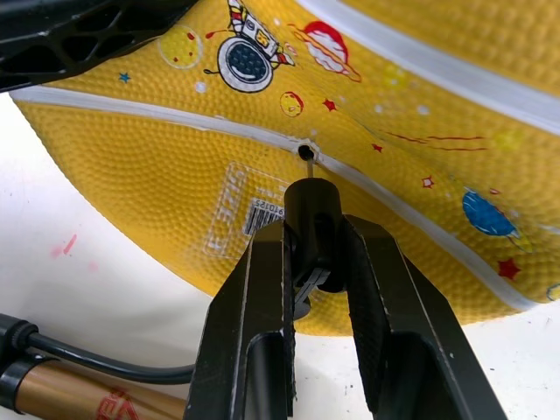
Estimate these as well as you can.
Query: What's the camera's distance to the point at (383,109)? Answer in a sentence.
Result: The point at (383,109) lies at roughly 7.2 cm from the camera.
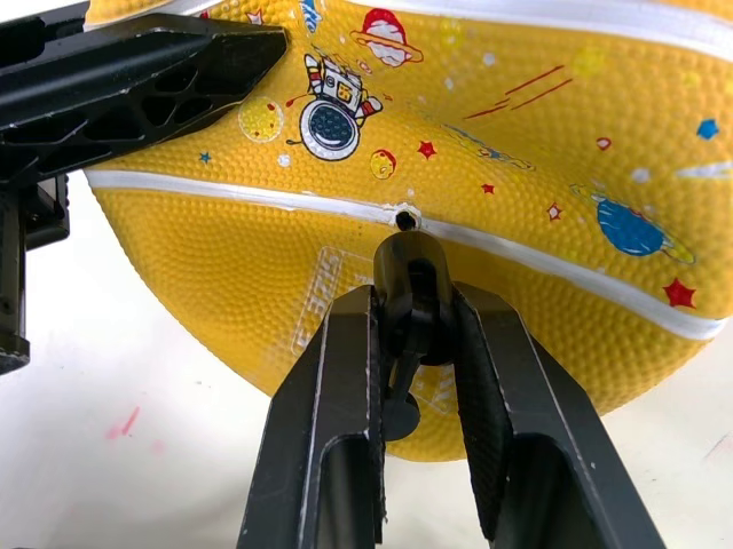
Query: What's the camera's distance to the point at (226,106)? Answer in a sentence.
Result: The point at (226,106) lies at roughly 11.7 cm from the camera.
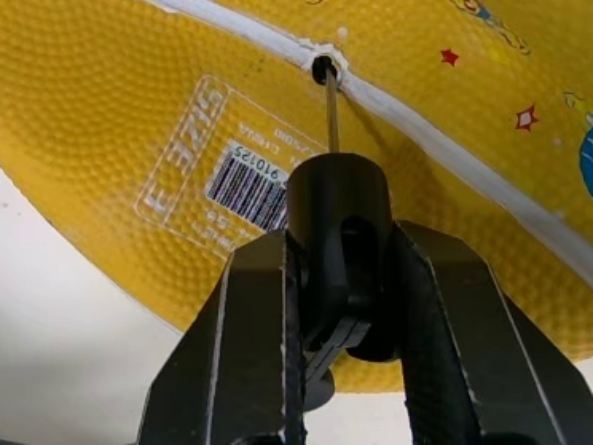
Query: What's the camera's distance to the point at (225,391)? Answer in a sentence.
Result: The point at (225,391) lies at roughly 6.4 cm from the camera.
